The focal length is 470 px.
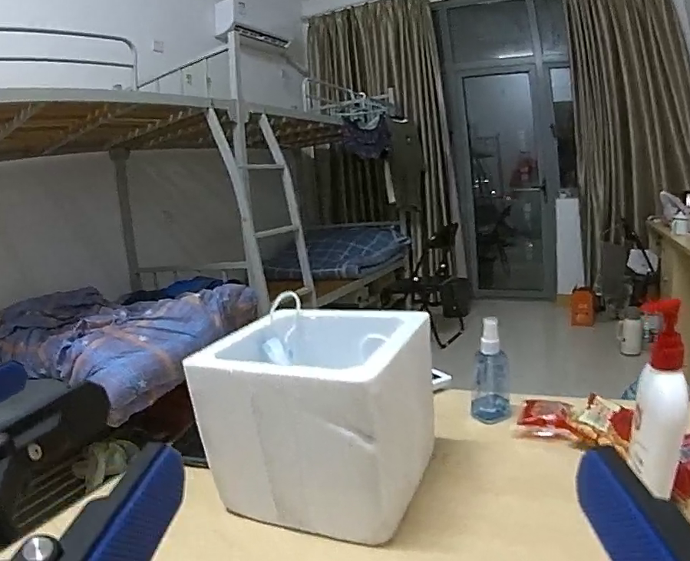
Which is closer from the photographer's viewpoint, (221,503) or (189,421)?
(221,503)

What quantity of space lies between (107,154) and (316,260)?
5.459 ft

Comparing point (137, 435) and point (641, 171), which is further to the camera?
point (641, 171)

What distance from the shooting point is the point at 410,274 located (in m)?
3.896

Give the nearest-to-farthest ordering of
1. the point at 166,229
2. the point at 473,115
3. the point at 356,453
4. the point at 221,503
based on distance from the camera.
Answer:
1. the point at 356,453
2. the point at 221,503
3. the point at 166,229
4. the point at 473,115

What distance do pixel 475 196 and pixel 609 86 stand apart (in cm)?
147.9

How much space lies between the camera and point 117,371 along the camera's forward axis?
131.6 cm

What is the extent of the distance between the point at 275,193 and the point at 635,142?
2.892 meters

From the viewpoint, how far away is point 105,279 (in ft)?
8.025

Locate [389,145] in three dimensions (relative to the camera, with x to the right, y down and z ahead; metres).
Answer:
(0.293, -0.922, 3.109)

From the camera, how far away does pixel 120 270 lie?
8.324 feet

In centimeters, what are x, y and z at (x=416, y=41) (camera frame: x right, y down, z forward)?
(56.8, -203.2, 359.7)

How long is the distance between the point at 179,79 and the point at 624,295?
11.022ft

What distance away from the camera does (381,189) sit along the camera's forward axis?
3.999 meters

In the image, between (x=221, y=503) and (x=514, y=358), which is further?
(x=514, y=358)

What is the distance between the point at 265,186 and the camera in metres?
3.733

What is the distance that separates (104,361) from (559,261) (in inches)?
131.52

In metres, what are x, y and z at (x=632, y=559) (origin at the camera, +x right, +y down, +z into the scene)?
(0.058, 0.057, 0.071)

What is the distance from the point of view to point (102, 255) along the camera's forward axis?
243.1cm

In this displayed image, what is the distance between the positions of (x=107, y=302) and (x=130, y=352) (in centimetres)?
87.5

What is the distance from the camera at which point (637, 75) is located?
9.276 feet

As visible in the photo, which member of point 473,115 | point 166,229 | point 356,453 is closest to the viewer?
point 356,453

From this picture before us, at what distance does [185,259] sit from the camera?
2.999m
